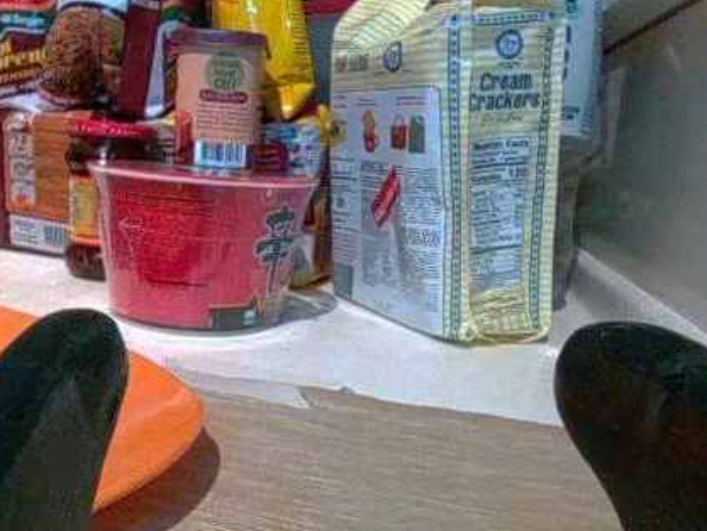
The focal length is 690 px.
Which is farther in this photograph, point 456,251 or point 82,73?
point 82,73

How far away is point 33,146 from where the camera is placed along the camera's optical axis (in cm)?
50.3

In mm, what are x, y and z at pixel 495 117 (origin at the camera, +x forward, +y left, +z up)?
(375, -74, 77)

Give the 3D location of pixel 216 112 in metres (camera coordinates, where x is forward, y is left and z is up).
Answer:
(0.390, 0.079, 0.086)

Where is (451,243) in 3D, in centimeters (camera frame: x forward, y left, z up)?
(37.9, -5.2, 1.1)

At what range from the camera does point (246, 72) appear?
1.281ft

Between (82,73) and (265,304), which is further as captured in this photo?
(82,73)

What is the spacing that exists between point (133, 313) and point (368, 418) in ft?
0.536

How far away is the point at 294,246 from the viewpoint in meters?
0.389

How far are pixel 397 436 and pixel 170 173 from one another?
17.4cm

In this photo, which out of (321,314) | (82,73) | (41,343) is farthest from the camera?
(82,73)

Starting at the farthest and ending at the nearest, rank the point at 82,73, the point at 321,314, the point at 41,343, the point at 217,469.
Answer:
the point at 82,73, the point at 321,314, the point at 217,469, the point at 41,343

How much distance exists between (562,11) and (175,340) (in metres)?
0.261

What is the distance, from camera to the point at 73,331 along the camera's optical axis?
0.278ft

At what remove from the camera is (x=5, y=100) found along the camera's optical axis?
20.04 inches

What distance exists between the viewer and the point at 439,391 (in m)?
0.313

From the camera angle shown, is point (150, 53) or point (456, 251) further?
point (150, 53)

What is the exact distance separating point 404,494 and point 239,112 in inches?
10.01

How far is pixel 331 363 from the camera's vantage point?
338 mm

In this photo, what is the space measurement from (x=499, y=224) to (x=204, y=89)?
7.15 inches

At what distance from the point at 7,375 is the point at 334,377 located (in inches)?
9.90

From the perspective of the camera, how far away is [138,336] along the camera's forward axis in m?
0.350

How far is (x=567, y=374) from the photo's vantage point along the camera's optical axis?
101mm
